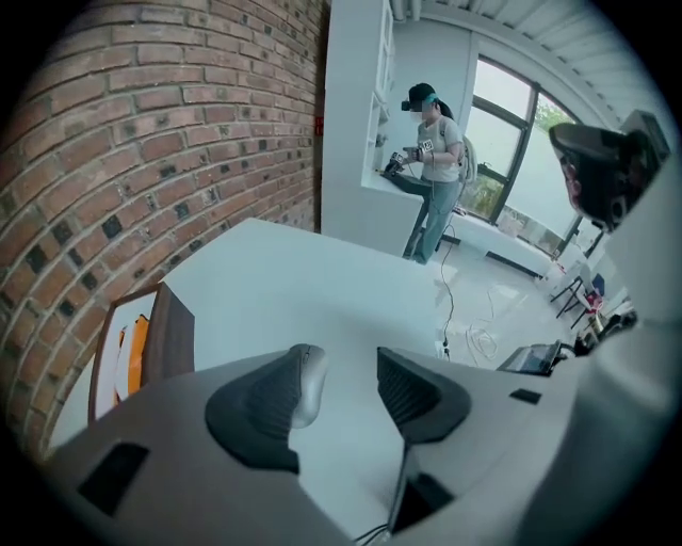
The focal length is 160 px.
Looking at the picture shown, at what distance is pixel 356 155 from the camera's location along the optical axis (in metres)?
0.743

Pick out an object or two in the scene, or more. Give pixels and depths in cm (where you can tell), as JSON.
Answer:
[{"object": "mouse", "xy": [310, 381]}, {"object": "person", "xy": [432, 161], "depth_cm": 90.8}]

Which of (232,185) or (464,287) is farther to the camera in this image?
(464,287)

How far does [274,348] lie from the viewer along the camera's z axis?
21.8 cm

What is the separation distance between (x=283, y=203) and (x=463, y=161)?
1309 millimetres

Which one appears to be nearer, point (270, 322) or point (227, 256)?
point (270, 322)

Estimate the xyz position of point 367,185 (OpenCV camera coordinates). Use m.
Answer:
(0.146, -0.509, 0.868)

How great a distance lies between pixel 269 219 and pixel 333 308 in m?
0.578

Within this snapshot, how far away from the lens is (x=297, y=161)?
0.706m

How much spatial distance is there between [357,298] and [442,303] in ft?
4.333

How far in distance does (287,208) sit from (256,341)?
715 mm

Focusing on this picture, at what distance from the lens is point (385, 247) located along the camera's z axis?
106.4 centimetres

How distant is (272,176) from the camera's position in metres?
0.586

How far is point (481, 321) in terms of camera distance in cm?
115.3

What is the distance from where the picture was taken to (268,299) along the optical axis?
280 mm

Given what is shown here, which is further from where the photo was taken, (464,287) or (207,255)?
(464,287)

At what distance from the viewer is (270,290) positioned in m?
0.295

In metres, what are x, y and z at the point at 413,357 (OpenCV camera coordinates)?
(0.038, 0.046, 0.075)
